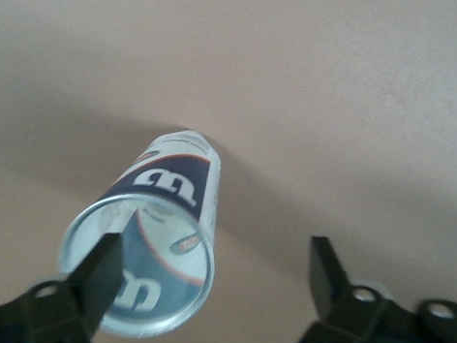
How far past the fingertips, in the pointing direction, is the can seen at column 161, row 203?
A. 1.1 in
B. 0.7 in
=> A
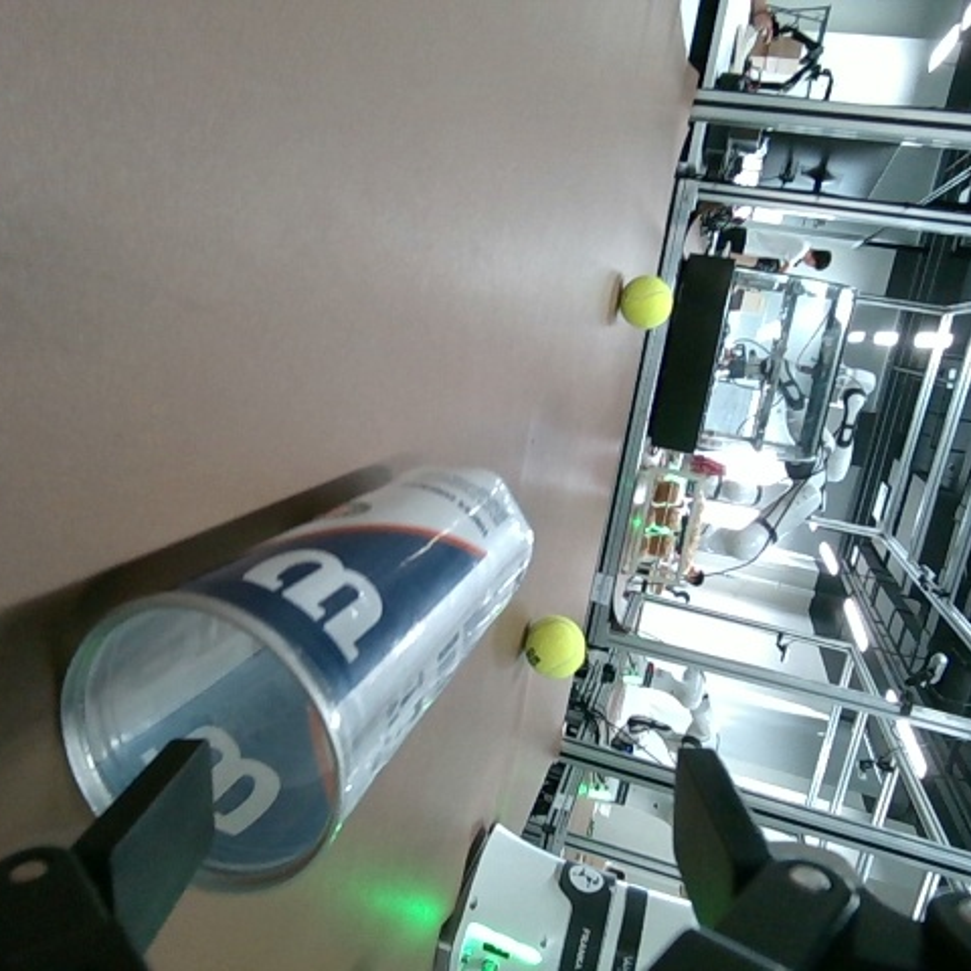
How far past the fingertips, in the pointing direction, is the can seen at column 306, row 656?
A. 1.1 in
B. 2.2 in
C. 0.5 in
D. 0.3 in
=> A
